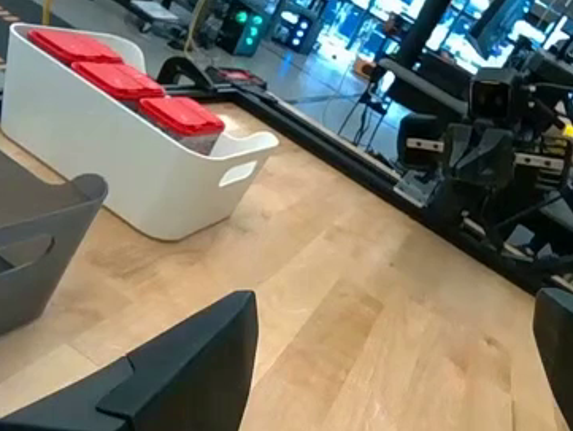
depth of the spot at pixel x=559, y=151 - 0.501 m
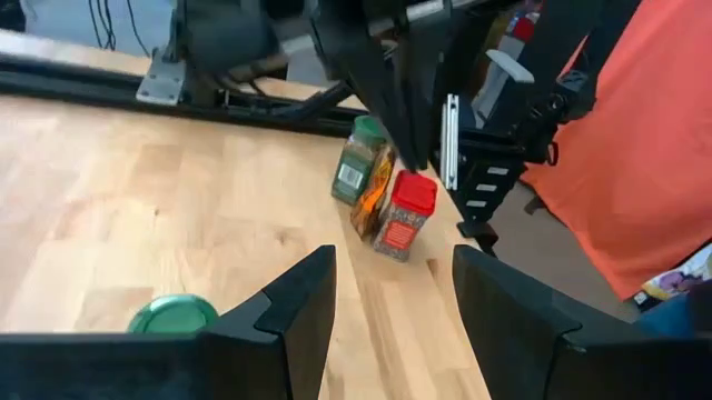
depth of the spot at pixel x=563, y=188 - 2.133 m
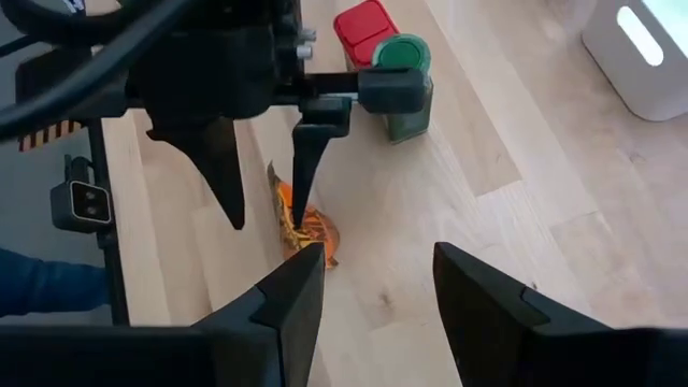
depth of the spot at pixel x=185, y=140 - 0.184 m
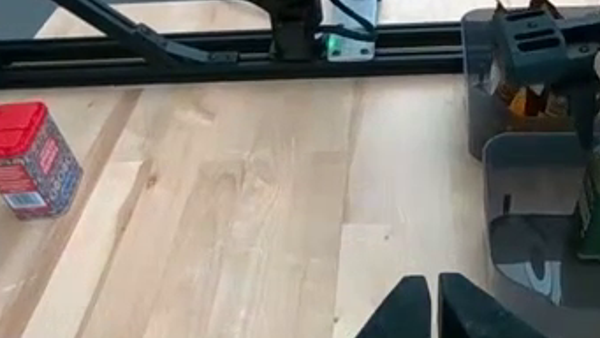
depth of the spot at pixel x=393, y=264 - 0.441 m
